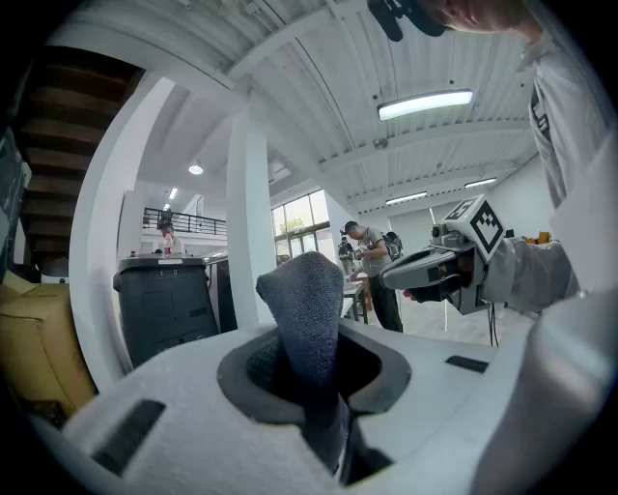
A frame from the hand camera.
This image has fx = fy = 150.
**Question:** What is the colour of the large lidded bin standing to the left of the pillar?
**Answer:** The large lidded bin is dark grey to black.

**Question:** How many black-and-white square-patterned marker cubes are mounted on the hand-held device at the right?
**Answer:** One cube

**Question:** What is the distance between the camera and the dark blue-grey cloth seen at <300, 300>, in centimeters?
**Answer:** ~8.5 centimeters.

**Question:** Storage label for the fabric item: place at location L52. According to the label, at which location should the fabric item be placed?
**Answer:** The fabric item should be placed at location L52.

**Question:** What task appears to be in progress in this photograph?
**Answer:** A person appears to be using hand-held grippers to handle a piece of fabric.

